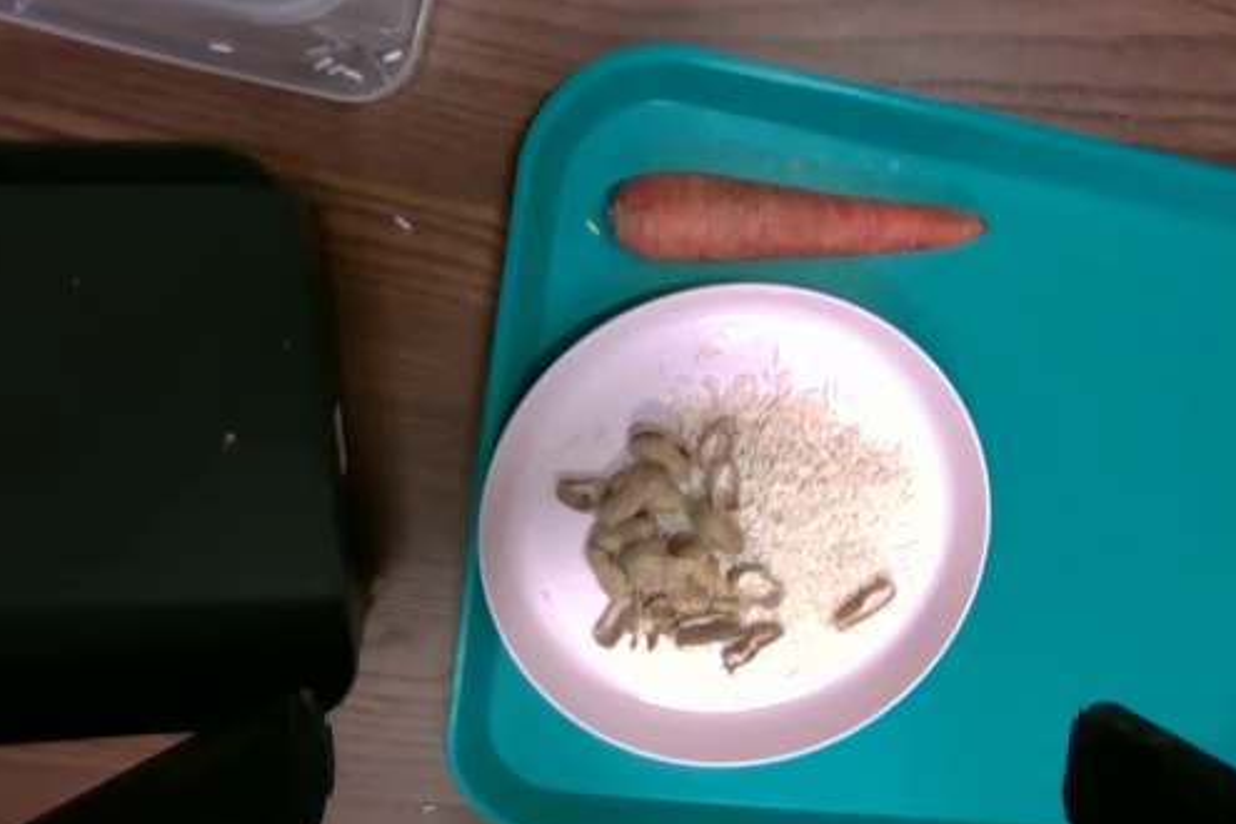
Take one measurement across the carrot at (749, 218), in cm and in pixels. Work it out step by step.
Physical size ≈ 12.6 cm
Opposite edges: (613, 218), (980, 218)
Size in pixels = 980 − 613 = 367 px
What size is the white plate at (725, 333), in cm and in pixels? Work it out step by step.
Physical size ≈ 18.7 cm
Opposite edges: (480, 525), (987, 525)
Size in pixels = 987 − 480 = 507 px
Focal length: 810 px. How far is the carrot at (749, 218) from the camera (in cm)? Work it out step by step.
Distance = focal length × physical size / size in pixels = 810 × 12.6 / 367 = 27.8 cm
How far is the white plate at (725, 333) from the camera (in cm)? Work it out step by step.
Distance = focal length × physical size / size in pixels = 810 × 18.7 / 507 = 29.9 cm
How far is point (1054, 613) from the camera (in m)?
0.342
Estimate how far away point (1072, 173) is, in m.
0.288
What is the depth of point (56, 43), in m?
0.247
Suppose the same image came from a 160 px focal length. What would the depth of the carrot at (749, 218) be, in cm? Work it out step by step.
Distance = focal length × physical size / size in pixels = 160 × 12.6 / 367 = 5.5 cm
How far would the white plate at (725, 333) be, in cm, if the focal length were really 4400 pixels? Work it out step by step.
Distance = focal length × physical size / size in pixels = 4400 × 18.7 / 507 = 162.3 cm
